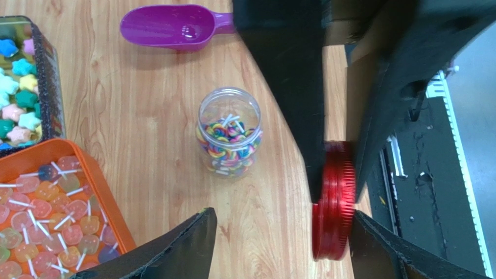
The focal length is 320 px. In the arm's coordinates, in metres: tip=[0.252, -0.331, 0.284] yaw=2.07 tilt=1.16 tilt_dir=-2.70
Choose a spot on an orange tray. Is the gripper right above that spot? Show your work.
Orange tray: pixel (21, 163)
Going straight down, the gripper lands at: (256, 251)
Gap right in the picture ~ -0.271 m
Gap up in the picture ~ 0.090 m
Picture right, in the arm's axes = (cos(yaw), sin(yaw)) = (cos(2.07), sin(2.07)) = (-0.479, 0.878)
Picture up, in the arm's axes = (-sin(yaw), cos(yaw)) = (-0.878, -0.479)
Move = gap right * picture right + gap up * picture up = -0.271 * (-0.479, 0.878) + 0.090 * (-0.878, -0.479) = (0.051, -0.281) m
Target = tip + move = (0.252, -0.331) + (0.051, -0.281) = (0.303, -0.612) m
Distance to move = sqrt(0.051**2 + (-0.281)**2) = 0.286 m
Lined up (within 0.02 m)? 0.286 >= 0.02, so no
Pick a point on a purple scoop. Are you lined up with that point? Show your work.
Purple scoop: pixel (177, 27)
Going straight down, the gripper lands at: (256, 251)
Gap right in the picture ~ -0.122 m
Gap up in the picture ~ 0.305 m
Picture right, in the arm's axes = (cos(yaw), sin(yaw)) = (cos(2.07), sin(2.07)) = (-0.479, 0.878)
Picture up, in the arm's axes = (-sin(yaw), cos(yaw)) = (-0.878, -0.479)
Move = gap right * picture right + gap up * picture up = -0.122 * (-0.479, 0.878) + 0.305 * (-0.878, -0.479) = (-0.209, -0.253) m
Target = tip + move = (0.252, -0.331) + (-0.209, -0.253) = (0.043, -0.584) m
Distance to move = sqrt((-0.209)**2 + (-0.253)**2) = 0.328 m
Lined up (within 0.02 m)? 0.328 >= 0.02, so no
